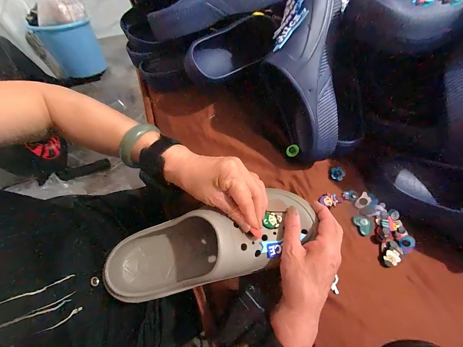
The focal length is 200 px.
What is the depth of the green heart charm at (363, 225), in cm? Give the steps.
Edges: (353, 224), (373, 224)
Physical span ≈ 3.2 cm
Apparent span = 373 − 353 = 20 px
Distance from the camera = focal length × physical span / apparent span = 200 × 3.2 / 20 = 32.0 cm
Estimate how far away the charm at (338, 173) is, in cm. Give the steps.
Edges: (330, 173), (345, 173)
Physical span ≈ 2.9 cm
Apparent span = 345 − 330 = 15 px
Distance from the camera = focal length × physical span / apparent span = 200 × 2.9 / 15 = 38.7 cm
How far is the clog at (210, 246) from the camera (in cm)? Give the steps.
Edges: (103, 276), (315, 214)
Physical span ≈ 29.5 cm
Apparent span = √((315 − 103)² + (276 − 214)²) = 221 px
Distance from the camera = focal length × physical span / apparent span = 200 × 29.5 / 221 = 26.7 cm
